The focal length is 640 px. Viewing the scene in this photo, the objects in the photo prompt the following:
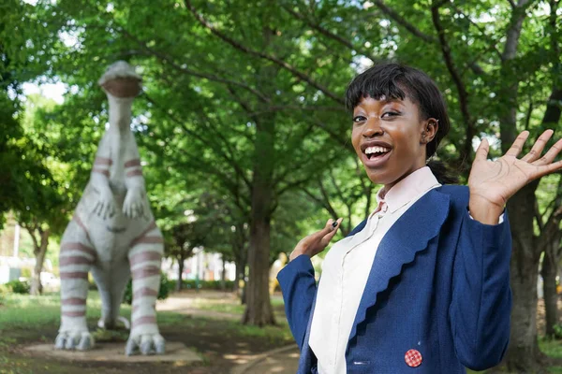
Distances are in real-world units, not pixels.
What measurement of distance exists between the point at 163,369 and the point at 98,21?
4.74m

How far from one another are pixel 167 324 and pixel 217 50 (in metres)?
5.16

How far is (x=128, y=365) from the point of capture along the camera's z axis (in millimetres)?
6621

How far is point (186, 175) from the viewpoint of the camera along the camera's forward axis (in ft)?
44.0

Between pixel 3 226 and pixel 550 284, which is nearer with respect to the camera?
pixel 3 226

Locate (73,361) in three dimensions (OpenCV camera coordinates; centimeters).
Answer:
(-210, 177, 648)

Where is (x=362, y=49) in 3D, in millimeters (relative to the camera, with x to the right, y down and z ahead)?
(1013, -1728, 8008)

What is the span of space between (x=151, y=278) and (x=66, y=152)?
114 inches

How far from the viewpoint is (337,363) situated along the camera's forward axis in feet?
5.06

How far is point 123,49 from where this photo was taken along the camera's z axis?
8719mm

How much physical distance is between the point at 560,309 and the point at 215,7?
16.1 m

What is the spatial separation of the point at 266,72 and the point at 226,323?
580cm

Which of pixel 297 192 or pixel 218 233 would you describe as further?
pixel 218 233

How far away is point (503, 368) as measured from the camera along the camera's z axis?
8.09 meters

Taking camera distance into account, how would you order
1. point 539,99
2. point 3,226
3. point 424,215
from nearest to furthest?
point 424,215 → point 3,226 → point 539,99

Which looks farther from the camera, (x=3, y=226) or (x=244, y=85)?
(x=244, y=85)

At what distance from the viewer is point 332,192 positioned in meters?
17.2

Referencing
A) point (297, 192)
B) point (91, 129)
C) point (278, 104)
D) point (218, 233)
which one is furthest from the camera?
point (218, 233)

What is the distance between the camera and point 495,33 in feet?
21.8

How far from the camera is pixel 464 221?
141cm

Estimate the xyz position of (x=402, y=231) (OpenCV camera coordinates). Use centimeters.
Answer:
(29, 11, 152)

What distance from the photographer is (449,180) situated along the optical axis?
5.96 feet

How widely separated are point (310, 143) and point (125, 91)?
6685 millimetres
